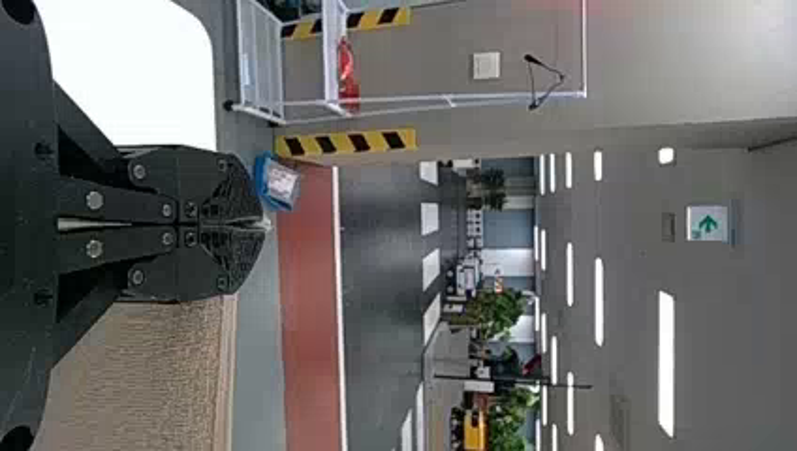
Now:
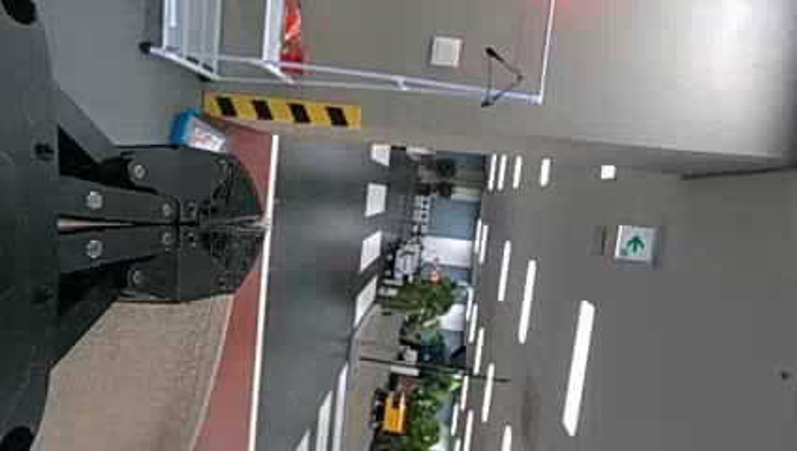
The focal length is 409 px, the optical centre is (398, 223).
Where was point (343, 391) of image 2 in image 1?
[421, 411]
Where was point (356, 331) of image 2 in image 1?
[426, 351]
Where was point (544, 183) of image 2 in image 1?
[599, 177]
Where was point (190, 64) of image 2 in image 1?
[263, 114]
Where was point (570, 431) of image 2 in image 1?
[668, 432]
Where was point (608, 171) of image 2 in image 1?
[666, 155]
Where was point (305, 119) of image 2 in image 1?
[365, 147]
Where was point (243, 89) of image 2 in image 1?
[308, 128]
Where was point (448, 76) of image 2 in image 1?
[491, 87]
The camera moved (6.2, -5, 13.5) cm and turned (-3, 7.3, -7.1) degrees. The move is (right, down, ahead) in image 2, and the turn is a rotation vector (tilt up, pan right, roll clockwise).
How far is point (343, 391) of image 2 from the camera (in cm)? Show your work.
Same point in image 1: (421, 411)
Lens distortion: small
Without the rotation = (421, 411) rotated by (3, -7.3, 7.1) degrees = (347, 385)
Shift in y = 385 − 391 = -6 px, too small to triangulate
Depth by eye ≈ 627.1 cm
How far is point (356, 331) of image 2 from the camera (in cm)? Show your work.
Same point in image 1: (426, 351)
Lens distortion: small
Without the rotation = (426, 351) rotated by (3, -7.3, 7.1) degrees = (359, 327)
Shift in y = 327 − 331 = -4 px, too small to triangulate
Depth by eye ≈ 681.3 cm
